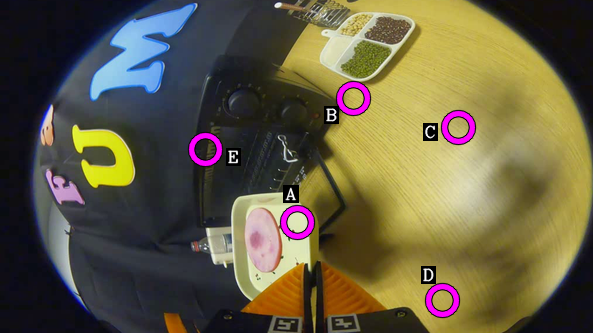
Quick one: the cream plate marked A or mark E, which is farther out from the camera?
mark E
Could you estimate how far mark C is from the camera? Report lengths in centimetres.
12.0 cm
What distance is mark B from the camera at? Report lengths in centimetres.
24.0 cm
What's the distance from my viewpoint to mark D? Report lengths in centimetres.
9.5 cm
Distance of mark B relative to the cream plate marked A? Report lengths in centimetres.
20.2 cm
